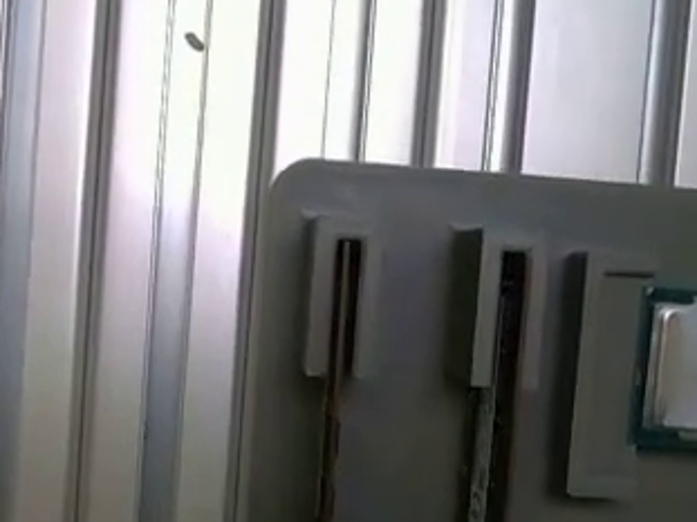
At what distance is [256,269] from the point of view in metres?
0.21

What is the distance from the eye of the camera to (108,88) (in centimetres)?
21.3

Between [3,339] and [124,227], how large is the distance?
0.04 metres

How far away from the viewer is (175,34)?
216mm

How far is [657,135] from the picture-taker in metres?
0.23

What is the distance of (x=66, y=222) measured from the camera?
21.1 cm

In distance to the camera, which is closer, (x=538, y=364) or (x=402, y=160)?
(x=538, y=364)

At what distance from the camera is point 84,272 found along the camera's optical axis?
0.693ft

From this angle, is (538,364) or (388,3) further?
(388,3)

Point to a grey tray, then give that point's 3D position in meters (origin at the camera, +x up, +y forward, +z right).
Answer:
(406,225), at (0.008, 0.214, 0.013)

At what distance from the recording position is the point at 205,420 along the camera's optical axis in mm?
215

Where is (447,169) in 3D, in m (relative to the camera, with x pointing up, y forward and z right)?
(0.022, 0.218, 0.023)

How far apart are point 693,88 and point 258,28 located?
109 millimetres

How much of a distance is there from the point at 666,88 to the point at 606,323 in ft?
0.21

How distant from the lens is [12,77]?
0.21m

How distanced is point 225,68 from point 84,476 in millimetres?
106

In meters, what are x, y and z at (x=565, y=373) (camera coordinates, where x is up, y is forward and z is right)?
(-0.027, 0.216, 0.051)
